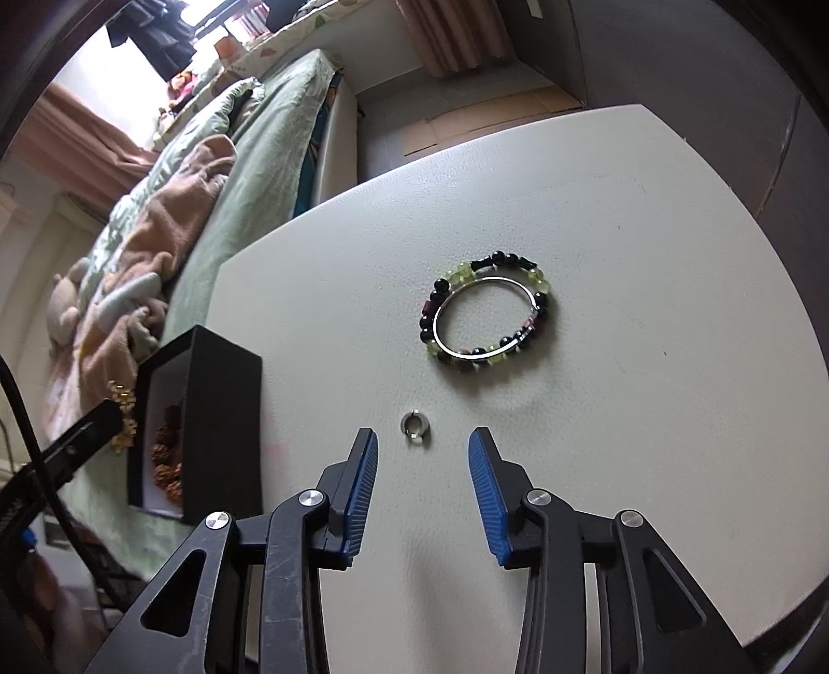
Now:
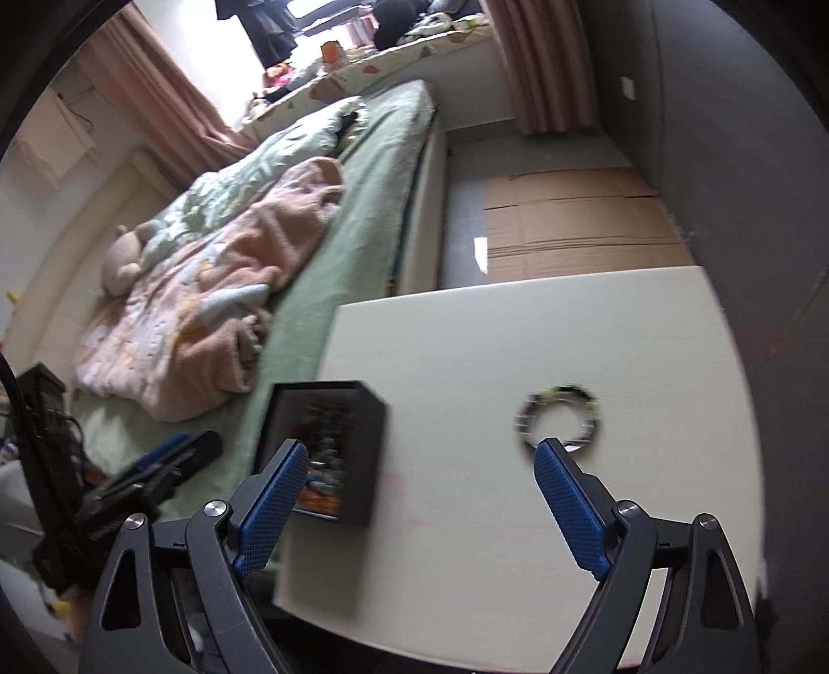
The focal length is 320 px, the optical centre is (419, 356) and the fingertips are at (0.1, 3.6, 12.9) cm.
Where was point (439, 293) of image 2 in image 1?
[322, 206]
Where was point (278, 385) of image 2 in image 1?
[143, 364]
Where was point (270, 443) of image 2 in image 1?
[146, 435]
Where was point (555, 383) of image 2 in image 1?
[472, 258]
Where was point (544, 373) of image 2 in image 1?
[453, 251]
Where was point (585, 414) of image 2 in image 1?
[525, 290]
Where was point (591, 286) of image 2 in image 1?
[500, 142]
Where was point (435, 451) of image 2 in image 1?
[318, 400]
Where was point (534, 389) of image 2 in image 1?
[444, 274]
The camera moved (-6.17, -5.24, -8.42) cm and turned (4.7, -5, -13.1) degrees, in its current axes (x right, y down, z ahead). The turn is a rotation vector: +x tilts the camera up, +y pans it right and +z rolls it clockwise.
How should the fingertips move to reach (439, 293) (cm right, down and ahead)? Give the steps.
In image 1: (322, 206)
Lens distortion: too large to triangulate
Depth by eye ≈ 34.5 cm
Right of the camera = (x - centre x) · depth / focal length = (439 - 419) · 34.5 / 320 = 2.2 cm
Down from the camera = (y - centre y) · depth / focal length = (293 - 356) · 34.5 / 320 = -6.8 cm
Offset = (right, down, depth) - fingertips = (2.2, -6.8, 34.5) - (0.1, 3.6, 12.9) = (2.1, -10.4, 21.6) cm
Between the fingers? no
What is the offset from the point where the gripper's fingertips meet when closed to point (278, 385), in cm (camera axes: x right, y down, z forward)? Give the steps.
In image 1: (143, 364)
Lens distortion: too large to triangulate
Depth by eye ≈ 28.3 cm
Right of the camera ≈ -13.4 cm
Down from the camera ≈ 2.8 cm
Offset = (right, down, depth) - fingertips = (-13.4, 2.8, 28.3) - (0.1, 3.6, 12.9) = (-13.5, -0.8, 15.4) cm
Between the fingers? no
